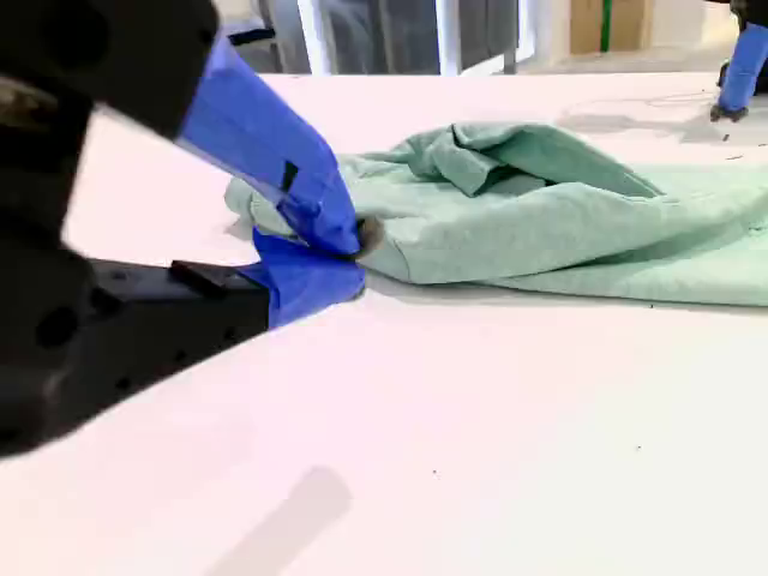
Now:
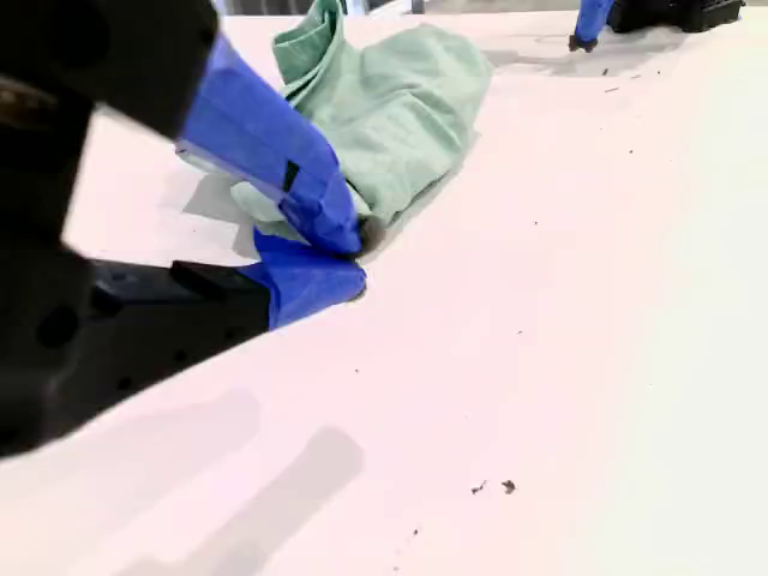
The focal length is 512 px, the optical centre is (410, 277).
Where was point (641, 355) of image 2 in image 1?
out of view
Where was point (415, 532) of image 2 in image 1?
out of view
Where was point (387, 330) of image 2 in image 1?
[476, 421]
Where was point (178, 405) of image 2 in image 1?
[245, 483]
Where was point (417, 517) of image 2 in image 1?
out of view
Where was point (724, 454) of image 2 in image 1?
out of view
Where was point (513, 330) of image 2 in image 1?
[630, 441]
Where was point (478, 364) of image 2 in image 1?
[586, 481]
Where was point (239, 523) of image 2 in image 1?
out of view
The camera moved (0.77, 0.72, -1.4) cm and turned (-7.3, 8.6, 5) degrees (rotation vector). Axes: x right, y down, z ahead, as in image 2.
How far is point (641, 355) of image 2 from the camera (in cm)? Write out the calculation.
In image 1: out of view, so can't triangulate
Estimated depth ~ 16.8 cm
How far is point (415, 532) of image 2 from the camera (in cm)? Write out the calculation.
In image 1: out of view, so can't triangulate
Estimated depth ~ 12.7 cm
